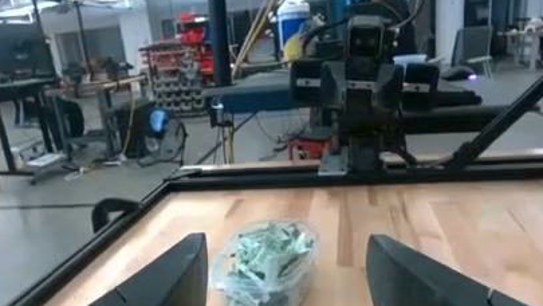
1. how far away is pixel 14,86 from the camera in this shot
3.229 m.
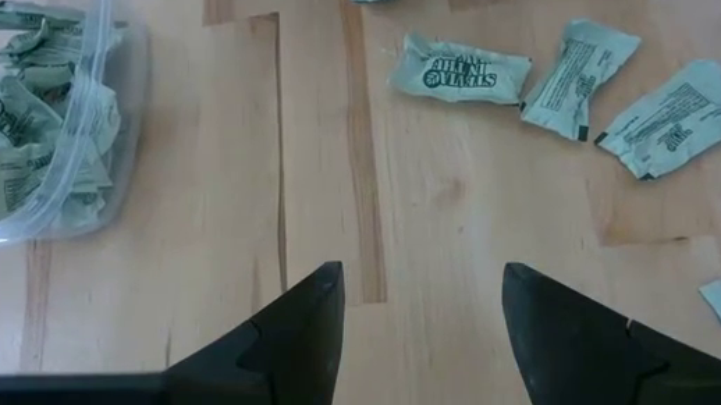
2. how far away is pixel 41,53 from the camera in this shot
0.230 m.
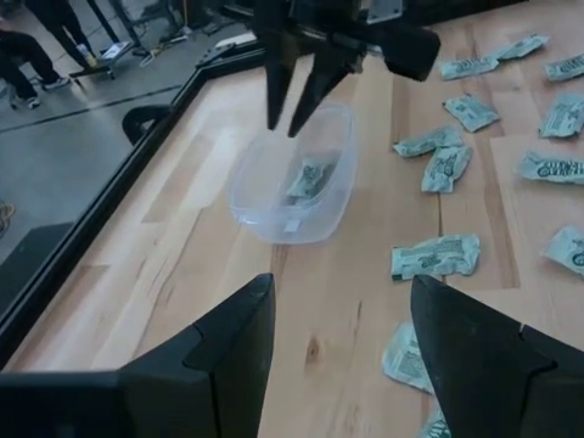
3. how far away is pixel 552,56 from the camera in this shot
0.385 m.
